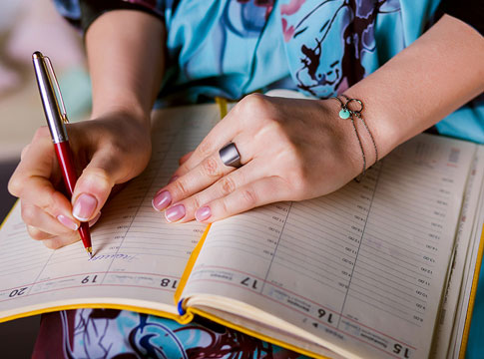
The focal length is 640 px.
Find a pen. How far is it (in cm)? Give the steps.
Position in the image: (58, 129)
Edge pixels: (38, 51), (90, 254)
Span in pixels = sqrt((90 - 38)**2 + (254 - 51)**2) = 210 px
True span ~ 12.0 cm
Depth = focal length * true span / span in pixels = 640 * 12.0 / 210 = 36.6 cm
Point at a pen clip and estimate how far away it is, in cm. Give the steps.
Position in the image: (57, 88)
Edge pixels: (46, 56), (67, 123)
Span in pixels = sqrt((67 - 46)**2 + (123 - 56)**2) = 70 px
True span ~ 4.3 cm
Depth = focal length * true span / span in pixels = 640 * 4.3 / 70 = 39.3 cm
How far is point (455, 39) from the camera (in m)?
0.418
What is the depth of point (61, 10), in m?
0.519
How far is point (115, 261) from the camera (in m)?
0.370
